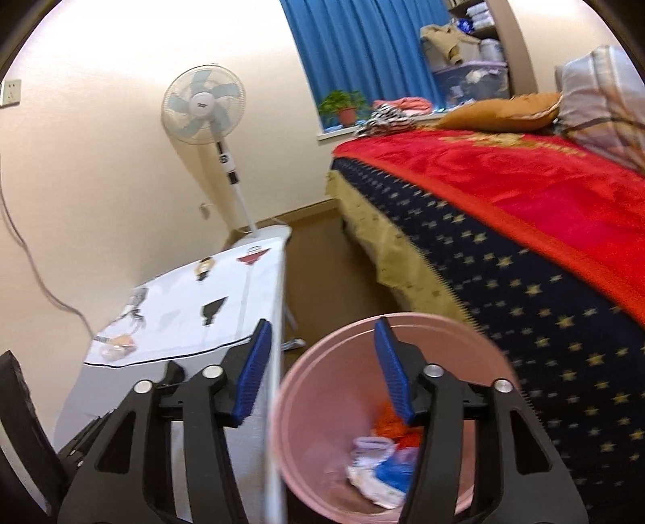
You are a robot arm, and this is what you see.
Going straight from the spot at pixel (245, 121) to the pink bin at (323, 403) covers 150 centimetres.
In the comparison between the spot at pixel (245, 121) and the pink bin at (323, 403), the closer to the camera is the pink bin at (323, 403).
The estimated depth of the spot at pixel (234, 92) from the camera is 95 centimetres.
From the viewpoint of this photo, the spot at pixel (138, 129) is 70 centimetres away.
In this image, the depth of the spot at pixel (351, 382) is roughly 31 centimetres.
